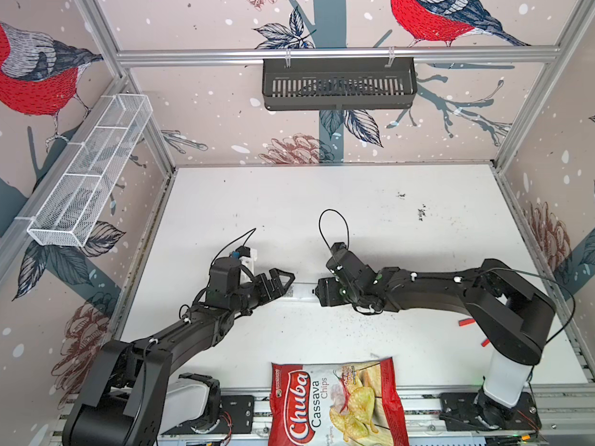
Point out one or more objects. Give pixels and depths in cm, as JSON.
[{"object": "black hanging wire basket", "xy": [288, 87], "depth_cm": 97.0}, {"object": "red Chuba cassava chips bag", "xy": [320, 408], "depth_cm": 71.3}, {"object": "white mesh wire basket", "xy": [67, 216], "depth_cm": 72.0}]
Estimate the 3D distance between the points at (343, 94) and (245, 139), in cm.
37.4
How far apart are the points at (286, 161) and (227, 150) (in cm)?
21.9
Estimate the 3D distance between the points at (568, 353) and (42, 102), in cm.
132.7
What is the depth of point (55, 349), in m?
0.753
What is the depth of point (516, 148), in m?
1.193
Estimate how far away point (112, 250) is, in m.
0.967
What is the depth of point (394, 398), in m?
0.751
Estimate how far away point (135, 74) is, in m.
1.028
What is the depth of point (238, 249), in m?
0.856
